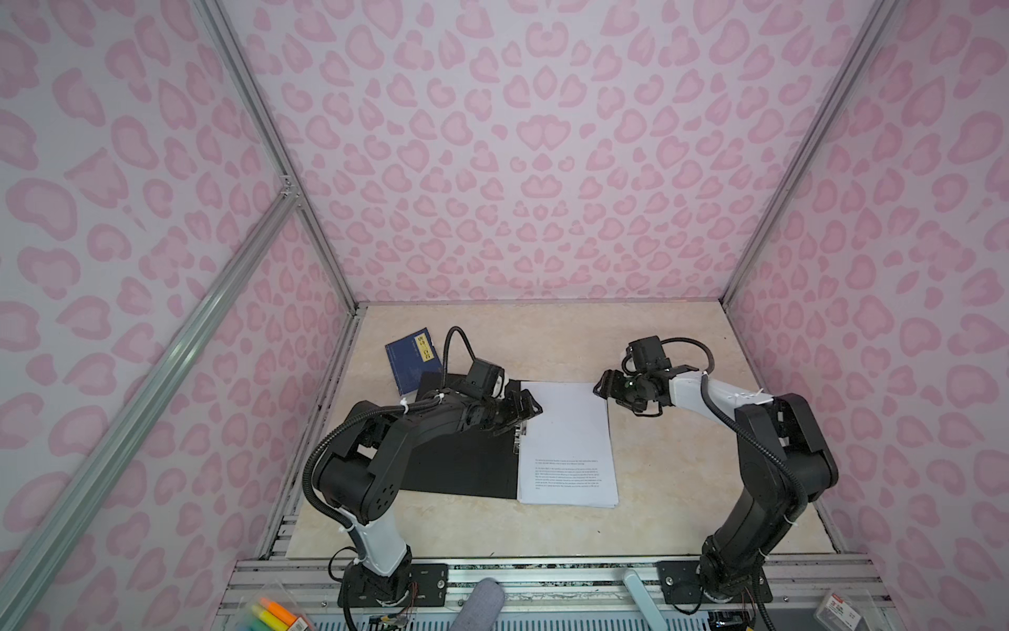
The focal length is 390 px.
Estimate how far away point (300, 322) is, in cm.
101.6
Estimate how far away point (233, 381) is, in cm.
78.6
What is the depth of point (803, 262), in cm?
95.1
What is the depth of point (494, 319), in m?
1.196
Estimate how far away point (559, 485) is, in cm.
86.7
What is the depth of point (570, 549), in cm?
79.4
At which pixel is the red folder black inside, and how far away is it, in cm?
(490, 466), 89.2 cm
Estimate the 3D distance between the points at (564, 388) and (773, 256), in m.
0.660
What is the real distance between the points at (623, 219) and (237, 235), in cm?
89.4
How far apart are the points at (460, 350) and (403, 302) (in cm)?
29.6
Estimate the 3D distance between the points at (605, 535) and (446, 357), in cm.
48.9
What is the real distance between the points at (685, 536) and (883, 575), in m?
0.359
